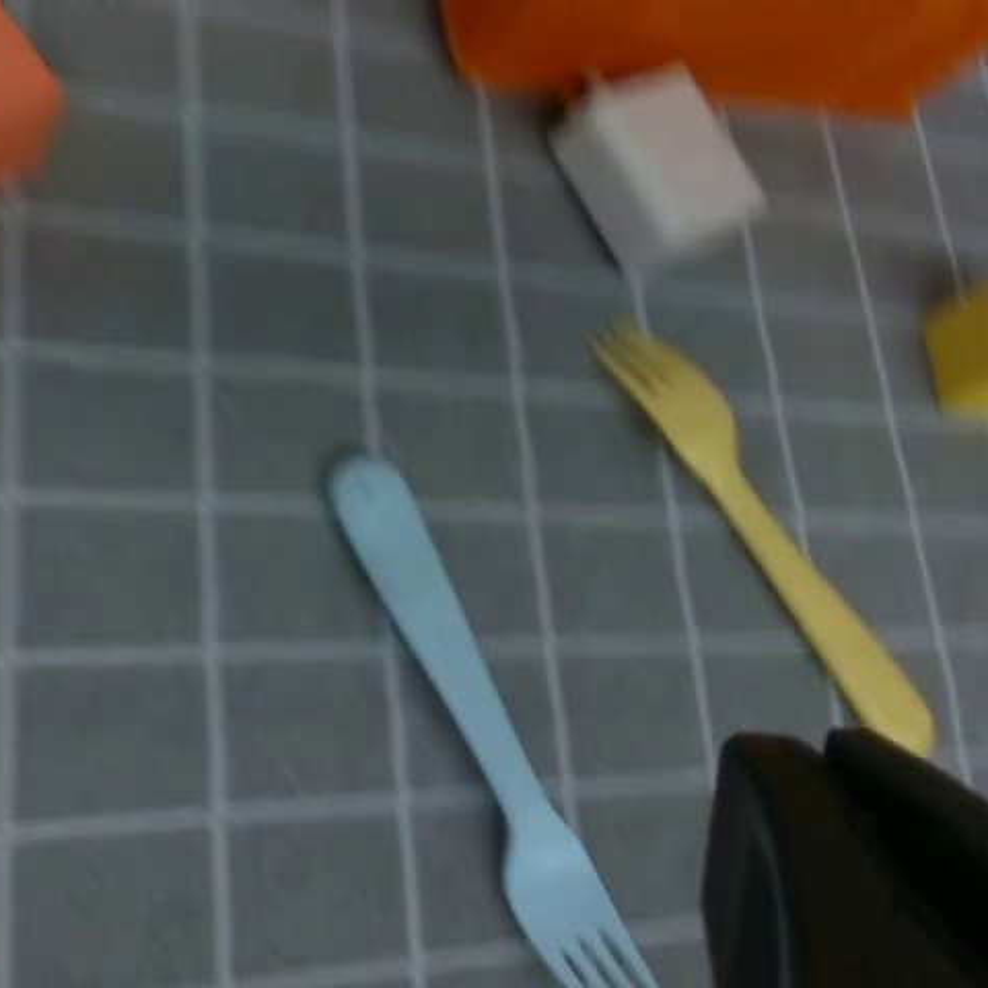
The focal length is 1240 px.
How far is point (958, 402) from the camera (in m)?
0.441
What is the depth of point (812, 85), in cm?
43.9
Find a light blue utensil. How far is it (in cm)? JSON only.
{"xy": [560, 900], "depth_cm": 32.7}
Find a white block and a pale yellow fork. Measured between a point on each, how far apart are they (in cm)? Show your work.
White block: pixel (659, 175), depth ~ 38.1 cm
Pale yellow fork: pixel (674, 392), depth ~ 39.3 cm
Gap across the image ~ 6.5 cm
Depth gap = 39.3 - 38.1 = 1.2 cm
Total distance = sqrt(gap across the image**2 + depth gap**2) = sqrt(6.5**2 + 1.2**2) = 6.6 cm
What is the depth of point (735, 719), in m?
0.369
